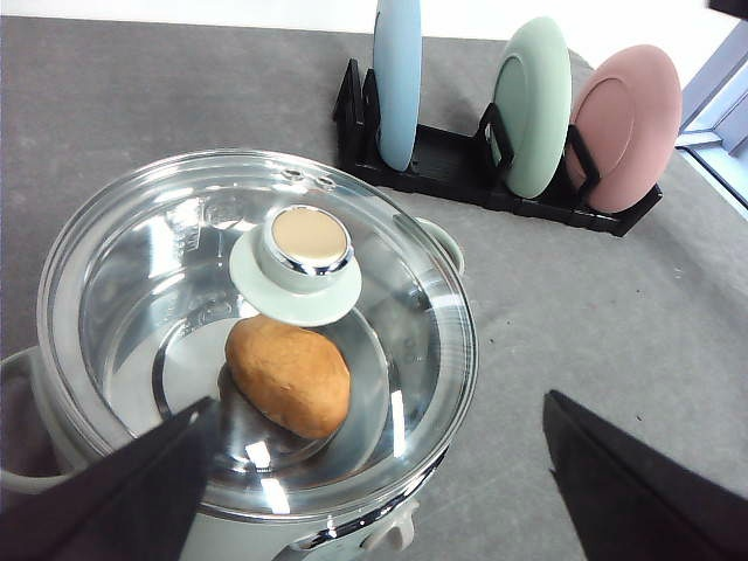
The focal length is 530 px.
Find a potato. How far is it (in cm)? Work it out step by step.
Position in the image: (289, 371)
Opposite edges: (228, 339), (348, 406)
Size in the image = √((348 − 228)² + (406 − 339)²) = 137 px
Real size ≈ 8.7 cm
Distance = focal length × real size ÷ size in the image = 530 × 8.7 ÷ 137 = 33.7 cm
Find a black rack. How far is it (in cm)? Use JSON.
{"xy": [452, 166], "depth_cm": 68.9}
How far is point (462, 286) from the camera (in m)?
0.369
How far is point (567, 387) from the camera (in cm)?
53.6
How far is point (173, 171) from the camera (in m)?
0.338
